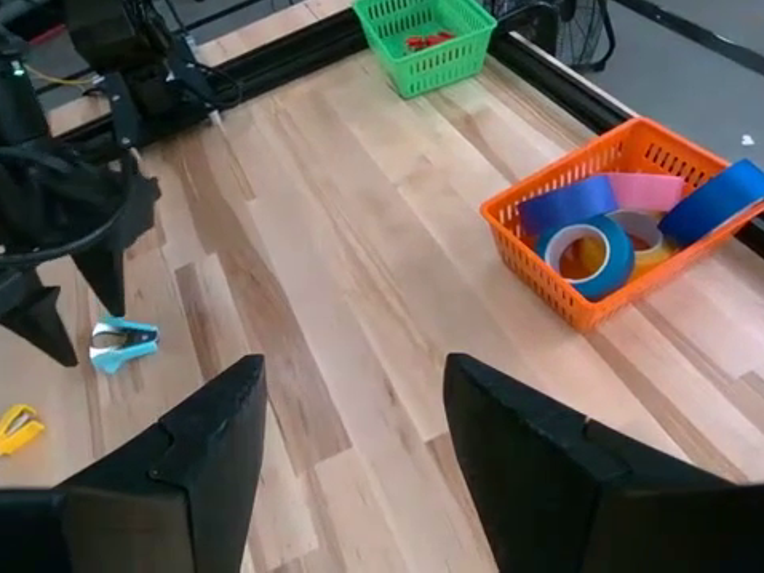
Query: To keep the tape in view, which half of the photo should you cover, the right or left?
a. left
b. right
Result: a
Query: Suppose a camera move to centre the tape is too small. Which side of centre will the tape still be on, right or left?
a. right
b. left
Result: a
